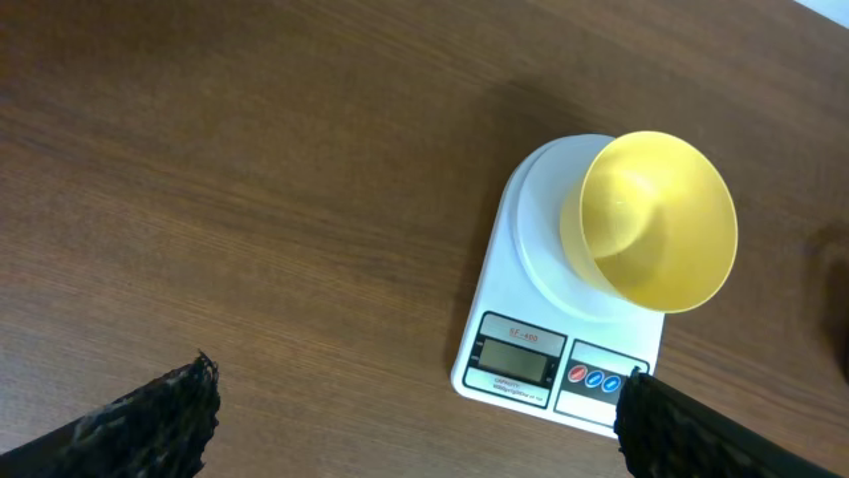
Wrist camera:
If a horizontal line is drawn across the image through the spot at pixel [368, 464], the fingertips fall above it.
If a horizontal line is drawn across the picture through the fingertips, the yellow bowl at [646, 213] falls above it.
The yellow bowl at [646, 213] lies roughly 291 mm from the fingertips.
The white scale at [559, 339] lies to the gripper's right.
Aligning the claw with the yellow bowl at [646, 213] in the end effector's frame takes 168 mm to the right and 53 mm down.
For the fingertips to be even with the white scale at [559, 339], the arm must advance 182 mm.
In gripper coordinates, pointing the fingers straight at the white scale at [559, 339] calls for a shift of 99 mm to the right and 133 mm down.
